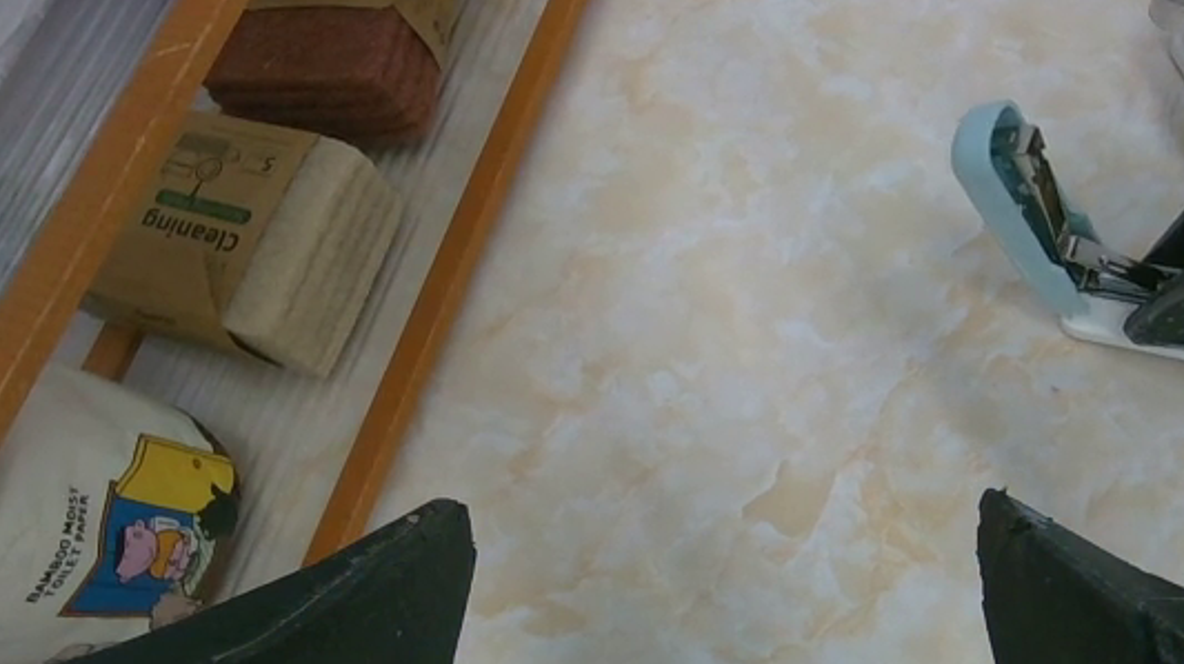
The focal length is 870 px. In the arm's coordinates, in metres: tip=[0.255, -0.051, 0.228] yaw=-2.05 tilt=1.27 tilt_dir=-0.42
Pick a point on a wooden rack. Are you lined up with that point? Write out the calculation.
Wooden rack: at (147, 107)
Going straight down, the gripper lands at: (831, 659)
Error right in the picture ≈ -0.207 m
Error up in the picture ≈ 0.165 m
Picture right, in the arm's axes = (cos(yaw), sin(yaw)) = (cos(-2.05), sin(-2.05)) = (-0.461, -0.887)
Picture up, in the arm's axes = (-sin(yaw), cos(yaw)) = (0.887, -0.461)
Move = error right · picture right + error up · picture up = -0.207 · (-0.461, -0.887) + 0.165 · (0.887, -0.461) = (0.242, 0.108) m
New position = tip + move = (0.255, -0.051) + (0.242, 0.108) = (0.497, 0.057) m
Distance to move = √(0.242² + 0.108²) = 0.265 m
Lined up (within 0.02 m)? 0.265 ≥ 0.02, so no
